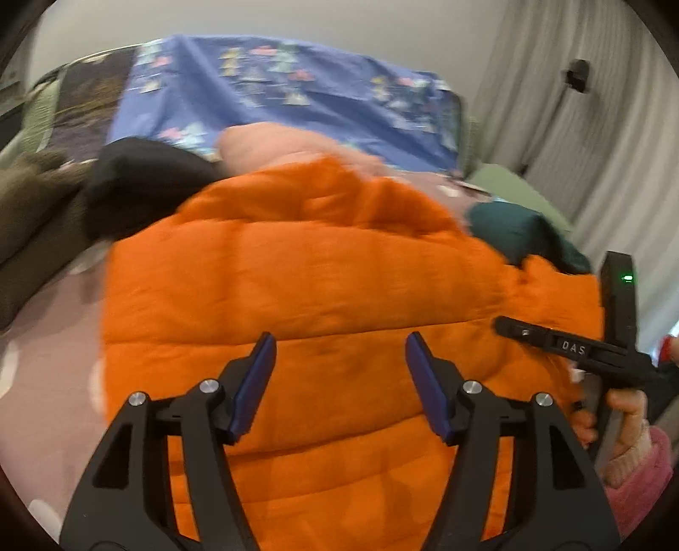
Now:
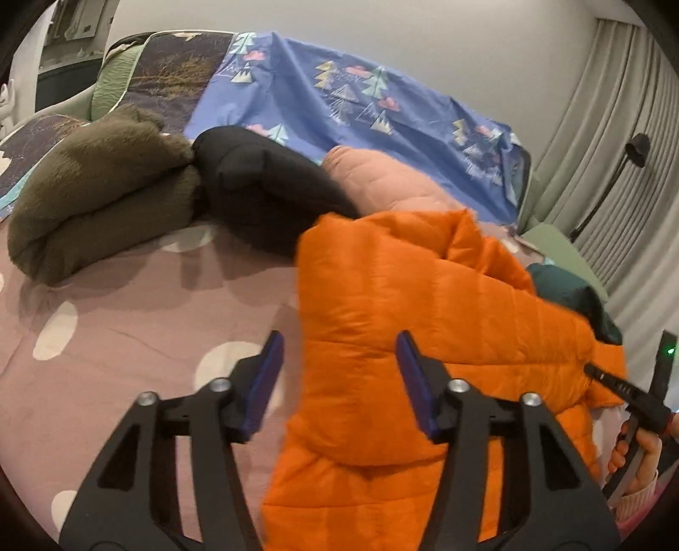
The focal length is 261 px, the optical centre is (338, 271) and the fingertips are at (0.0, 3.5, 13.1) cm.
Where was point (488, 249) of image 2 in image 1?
[374, 191]
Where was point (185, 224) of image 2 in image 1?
[85, 245]
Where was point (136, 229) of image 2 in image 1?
[44, 264]
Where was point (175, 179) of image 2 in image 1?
[68, 207]
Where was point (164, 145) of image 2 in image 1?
[42, 183]
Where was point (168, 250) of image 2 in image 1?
[73, 273]
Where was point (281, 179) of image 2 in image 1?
[141, 178]
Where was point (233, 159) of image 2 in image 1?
[96, 173]
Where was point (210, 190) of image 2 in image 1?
[88, 208]
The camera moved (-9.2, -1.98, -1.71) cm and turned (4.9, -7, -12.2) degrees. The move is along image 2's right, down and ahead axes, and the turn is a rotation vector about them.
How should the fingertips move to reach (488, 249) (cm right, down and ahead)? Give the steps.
Match in image 1: (374, 191)
Lens distortion: too large to triangulate
Estimated depth ≈ 25.5 cm
Right of the camera ≈ 16.6 cm
Down from the camera ≈ -2.4 cm
Offset = (right, down, depth) - fingertips = (16.6, -2.4, 25.5) - (0.0, 3.5, 13.1) = (16.6, -5.9, 12.4) cm
If I closed now, would that point be between the fingertips? no
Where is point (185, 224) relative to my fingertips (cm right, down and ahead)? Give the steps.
Match in image 1: (85, 245)
Lens distortion: too large to triangulate
Estimated depth ≈ 24.8 cm
Right of the camera ≈ -16.9 cm
Down from the camera ≈ -5.1 cm
Offset = (right, down, depth) - fingertips = (-16.9, -5.1, 24.8) - (0.0, 3.5, 13.1) = (-16.9, -8.6, 11.7) cm
If I closed now, would that point be between the fingertips? no
